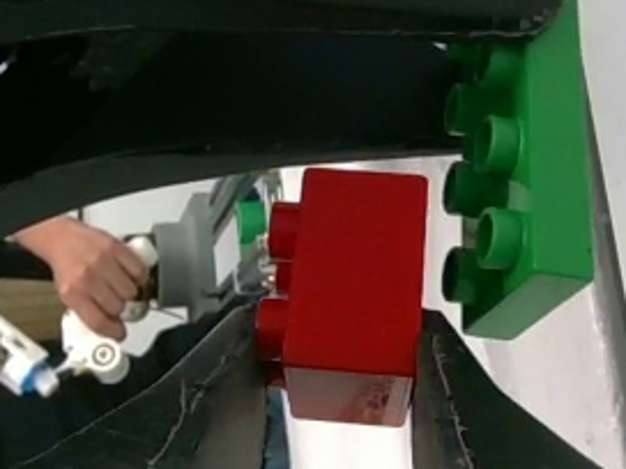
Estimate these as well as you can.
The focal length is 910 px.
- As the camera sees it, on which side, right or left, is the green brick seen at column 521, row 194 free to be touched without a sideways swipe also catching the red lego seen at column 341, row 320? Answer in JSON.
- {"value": "right"}
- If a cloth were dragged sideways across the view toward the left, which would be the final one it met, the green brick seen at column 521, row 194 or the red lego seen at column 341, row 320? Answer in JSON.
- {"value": "the red lego"}
